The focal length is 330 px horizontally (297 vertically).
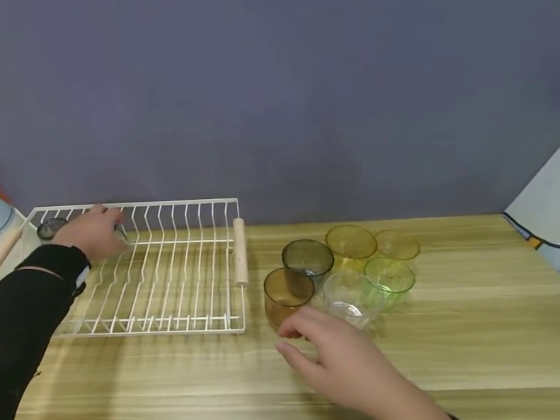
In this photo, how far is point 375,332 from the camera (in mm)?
556

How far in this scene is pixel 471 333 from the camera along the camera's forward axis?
21.64 inches

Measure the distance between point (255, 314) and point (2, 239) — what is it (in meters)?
0.47

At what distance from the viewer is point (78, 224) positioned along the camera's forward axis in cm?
47.4

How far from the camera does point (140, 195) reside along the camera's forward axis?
0.62m

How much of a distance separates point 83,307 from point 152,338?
0.14 metres

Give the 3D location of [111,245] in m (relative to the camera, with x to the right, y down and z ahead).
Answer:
(-0.253, 0.061, 0.467)

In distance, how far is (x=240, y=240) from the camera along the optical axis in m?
0.52

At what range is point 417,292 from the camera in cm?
61.5

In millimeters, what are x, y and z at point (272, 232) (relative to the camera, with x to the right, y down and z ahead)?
(-18, 54, 721)

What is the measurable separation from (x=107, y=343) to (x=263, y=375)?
255mm

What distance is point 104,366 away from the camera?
0.47 meters

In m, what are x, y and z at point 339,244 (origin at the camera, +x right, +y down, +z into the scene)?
(0.110, 0.073, 0.650)

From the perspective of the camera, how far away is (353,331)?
0.37 metres

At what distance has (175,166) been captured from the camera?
632 mm

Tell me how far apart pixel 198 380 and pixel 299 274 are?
9.06 inches

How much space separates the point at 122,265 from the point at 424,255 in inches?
22.94
